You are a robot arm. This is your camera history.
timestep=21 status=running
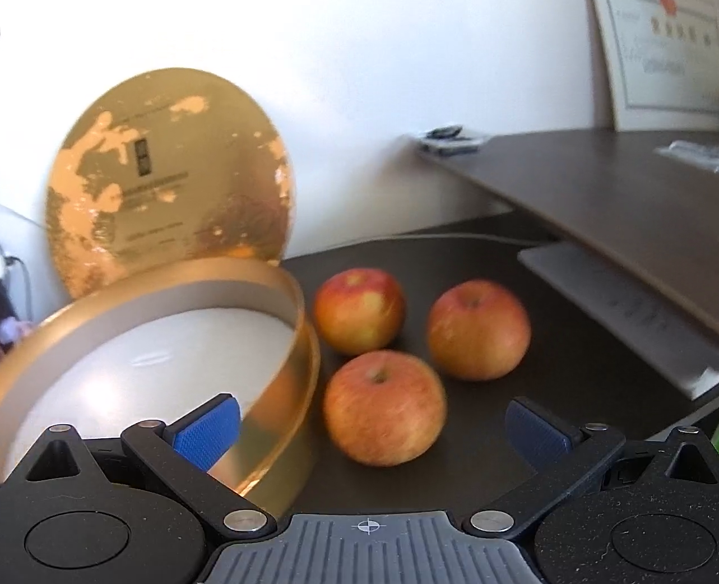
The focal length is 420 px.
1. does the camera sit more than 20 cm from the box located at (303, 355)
yep
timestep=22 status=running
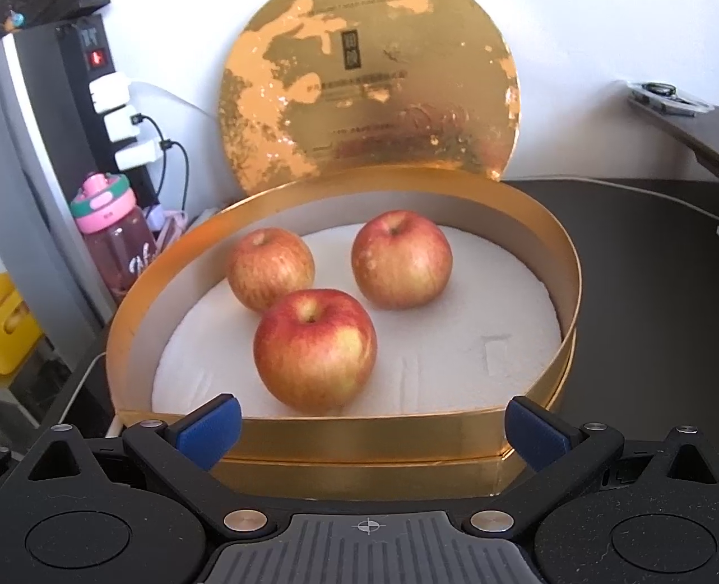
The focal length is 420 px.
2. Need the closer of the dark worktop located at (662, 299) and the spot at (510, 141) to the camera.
the dark worktop located at (662, 299)
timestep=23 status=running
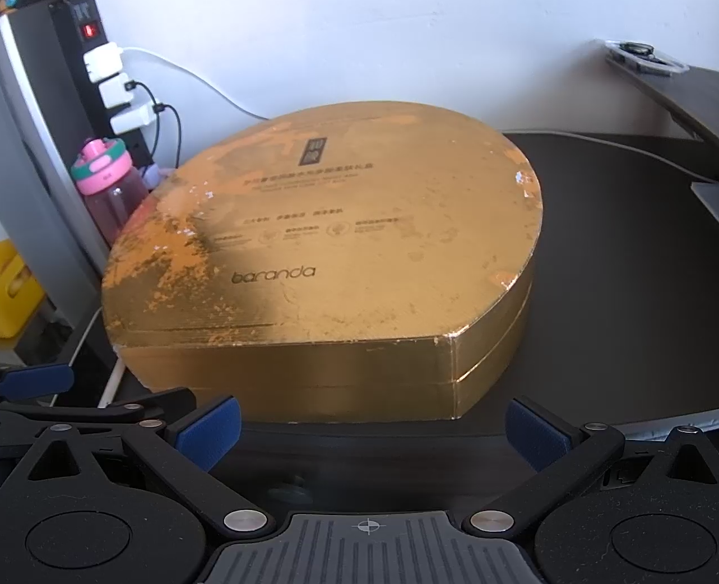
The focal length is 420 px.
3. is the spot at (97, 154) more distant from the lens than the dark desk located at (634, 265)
yep
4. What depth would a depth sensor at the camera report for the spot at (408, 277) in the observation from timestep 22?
about 31.0 cm
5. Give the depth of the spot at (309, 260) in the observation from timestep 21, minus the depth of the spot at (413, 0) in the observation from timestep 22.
23.7 cm
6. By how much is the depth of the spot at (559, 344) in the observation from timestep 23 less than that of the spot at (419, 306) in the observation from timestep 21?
17.6 cm
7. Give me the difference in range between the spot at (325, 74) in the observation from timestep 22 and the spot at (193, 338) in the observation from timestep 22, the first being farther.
about 6.3 cm
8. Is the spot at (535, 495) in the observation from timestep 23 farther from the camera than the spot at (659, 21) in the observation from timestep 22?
nope
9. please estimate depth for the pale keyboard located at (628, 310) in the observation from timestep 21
about 36.1 cm
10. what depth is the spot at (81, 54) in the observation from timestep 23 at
about 42.6 cm
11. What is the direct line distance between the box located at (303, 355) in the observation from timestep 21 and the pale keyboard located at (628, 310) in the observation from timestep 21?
about 32.3 cm
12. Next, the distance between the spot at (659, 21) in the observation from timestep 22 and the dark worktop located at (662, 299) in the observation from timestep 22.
about 40.2 cm
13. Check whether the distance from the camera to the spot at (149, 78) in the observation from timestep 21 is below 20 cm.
nope
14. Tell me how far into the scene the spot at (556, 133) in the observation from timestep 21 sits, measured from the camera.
about 57.3 cm
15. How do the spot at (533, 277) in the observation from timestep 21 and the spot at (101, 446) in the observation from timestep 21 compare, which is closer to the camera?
the spot at (101, 446) in the observation from timestep 21
